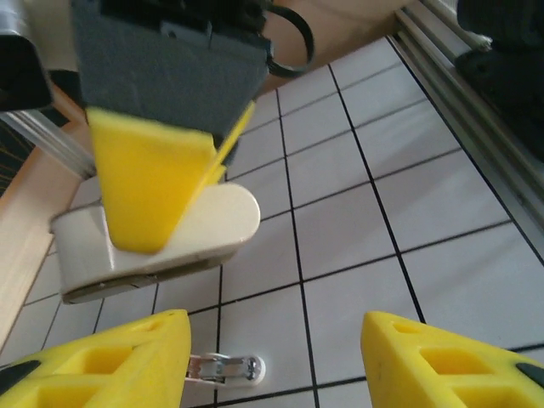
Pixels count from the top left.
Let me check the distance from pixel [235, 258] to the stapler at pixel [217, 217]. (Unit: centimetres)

30.3

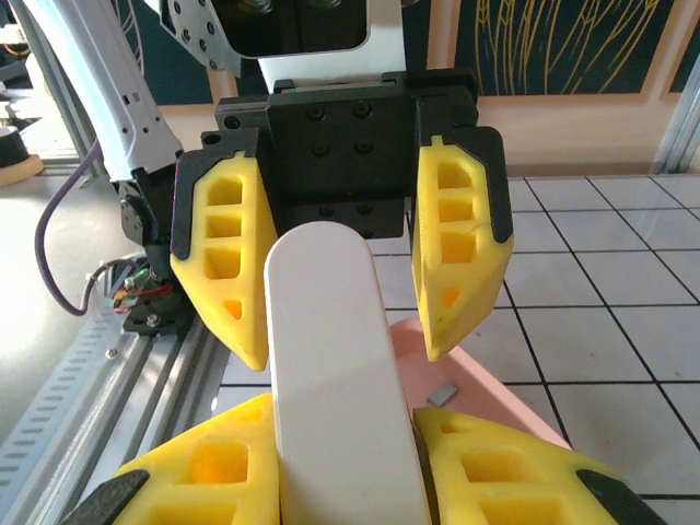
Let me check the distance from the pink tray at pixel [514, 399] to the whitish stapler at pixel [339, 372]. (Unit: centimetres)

29.9

